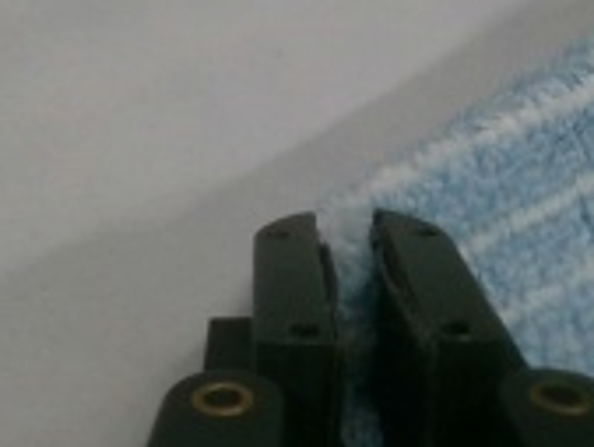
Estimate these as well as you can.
**depth check: the spot at [233, 43] vs the spot at [420, 339], which is farther**
the spot at [233, 43]

**Next, the distance between the spot at [462, 424] and the spot at [103, 22].**
~3.8 inches

**Find the distance between the spot at [462, 424] and the camera.**
~2.9 inches

**what is distance of the spot at [103, 22] to the camera**
~5.4 inches

**Looking at this photo, what's the depth of the spot at [578, 216]?**
~4.8 inches

**What's the distance between the spot at [233, 43] and the spot at [131, 209]?**
~1.7 inches

**Tell me the distance from the camera to the spot at [131, 209].**
~4.8 inches

